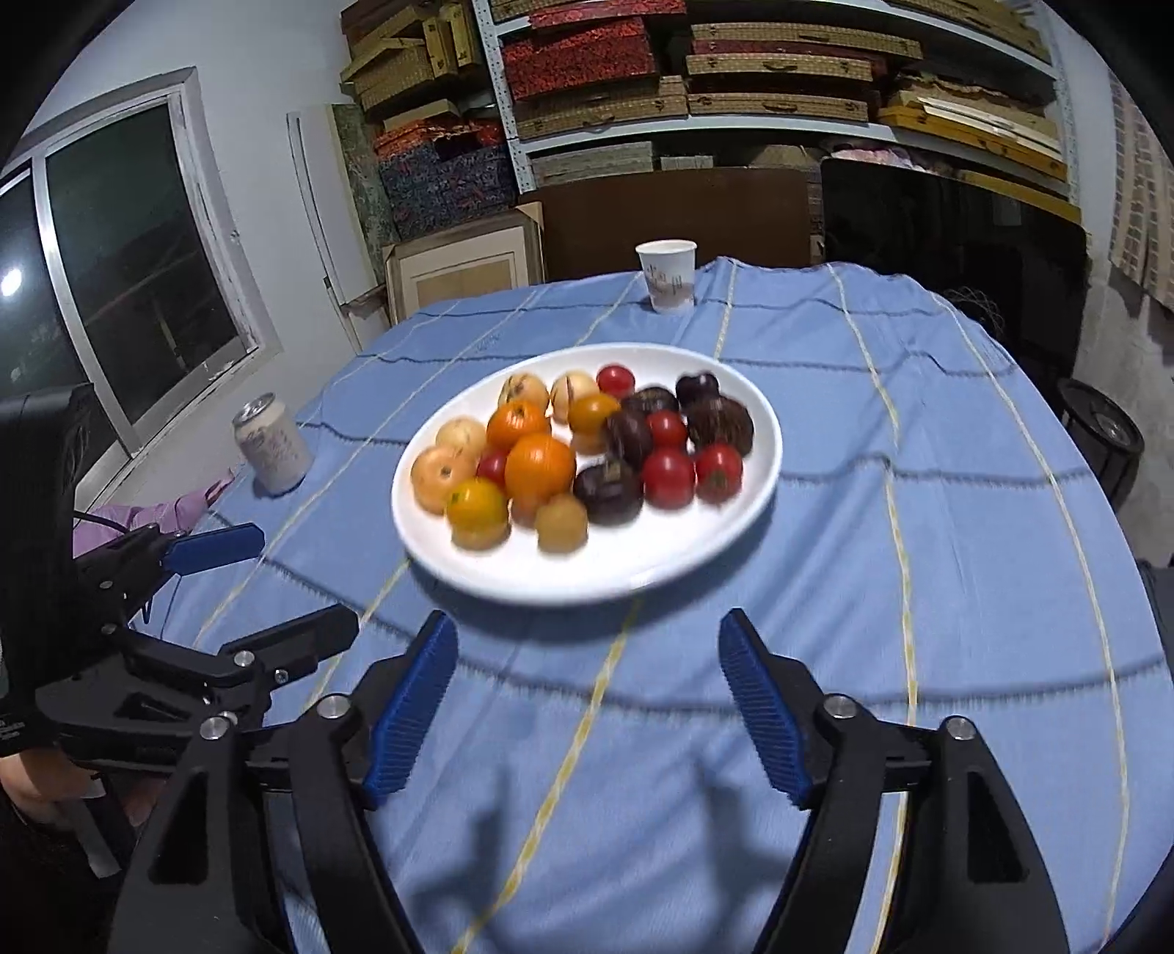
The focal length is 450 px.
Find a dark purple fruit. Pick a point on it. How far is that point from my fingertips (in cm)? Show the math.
Where the fingertips would meet: at (593, 625), depth ≈ 12.9 cm
Dark purple fruit: at (625, 428), depth ≈ 27.6 cm
Forward = object depth − fingertip depth = 27.6 − 12.9 = 14.7 cm
Right of the fingertips ≈ 2.1 cm
Down from the fingertips ≈ -8.1 cm
Total distance = √(forward² + right² + down²) = √(14.7² + 2.1² + (-8.1)²) = 16.9 cm
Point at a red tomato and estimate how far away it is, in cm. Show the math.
Position in the image: (666, 475)
Opposite edges: (668, 448), (668, 508)
Size in the image = 508 − 448 = 60 px
Physical size ≈ 3.6 cm
Distance from the camera = focal length × physical size / size in the image = 450 × 3.6 / 60 = 27.0 cm
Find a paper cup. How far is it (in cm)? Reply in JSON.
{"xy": [666, 260], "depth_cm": 46.9}
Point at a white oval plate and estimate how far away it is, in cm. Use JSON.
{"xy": [658, 548], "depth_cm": 24.6}
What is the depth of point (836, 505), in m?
0.240
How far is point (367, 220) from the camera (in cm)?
134.7
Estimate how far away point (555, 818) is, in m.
0.155
